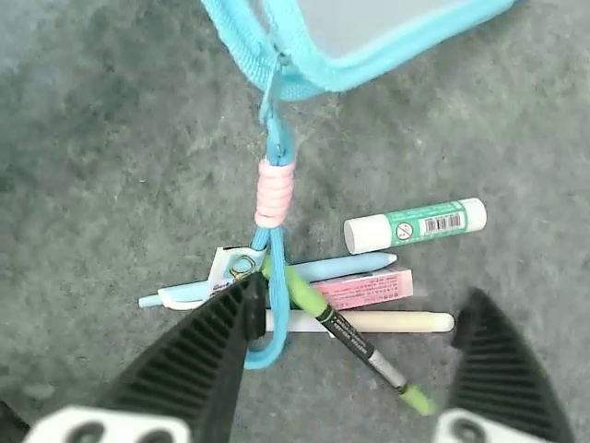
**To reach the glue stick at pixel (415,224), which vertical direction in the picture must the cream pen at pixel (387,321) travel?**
Up.

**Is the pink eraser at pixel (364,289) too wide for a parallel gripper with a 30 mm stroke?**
No.

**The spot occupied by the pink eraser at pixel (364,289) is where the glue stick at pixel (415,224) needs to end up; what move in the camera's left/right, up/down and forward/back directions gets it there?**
29 mm left, 36 mm down, 3 mm back.

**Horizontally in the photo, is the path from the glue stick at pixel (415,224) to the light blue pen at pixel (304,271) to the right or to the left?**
Left.

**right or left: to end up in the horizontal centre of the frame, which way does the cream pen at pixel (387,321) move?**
Left.

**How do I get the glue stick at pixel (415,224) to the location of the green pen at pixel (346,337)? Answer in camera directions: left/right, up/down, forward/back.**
40 mm left, 64 mm down, 2 mm back.

